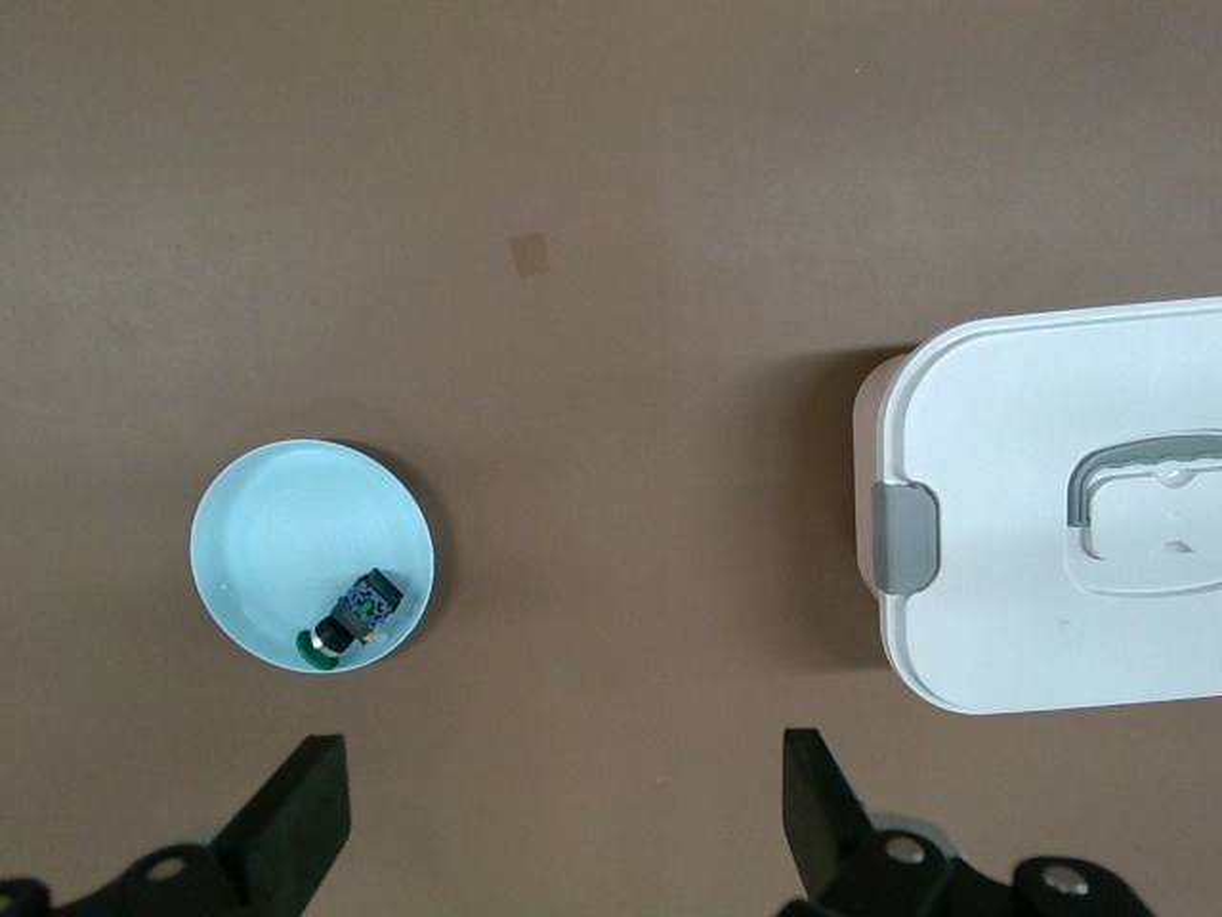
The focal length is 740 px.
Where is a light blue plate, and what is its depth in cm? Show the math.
Pixel: (277, 526)
Edges: (189, 556), (434, 556)
Size in pixels = 434 - 189 = 245 px
Real size ≈ 18.8 cm
Distance = focal length · real size / size in pixels = 740 · 18.8 / 245 = 56.8 cm
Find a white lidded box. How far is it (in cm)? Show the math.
Pixel: (1032, 631)
Edges: (1035, 314), (1048, 709)
Size in pixels = √((1048 - 1035)² + (709 - 314)²) = 395 px
Real size ≈ 23.7 cm
Distance = focal length · real size / size in pixels = 740 · 23.7 / 395 = 44.4 cm
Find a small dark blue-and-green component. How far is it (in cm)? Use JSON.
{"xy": [365, 612], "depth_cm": 55.6}
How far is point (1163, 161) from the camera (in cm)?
53.5
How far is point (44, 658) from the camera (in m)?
0.595
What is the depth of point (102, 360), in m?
0.555
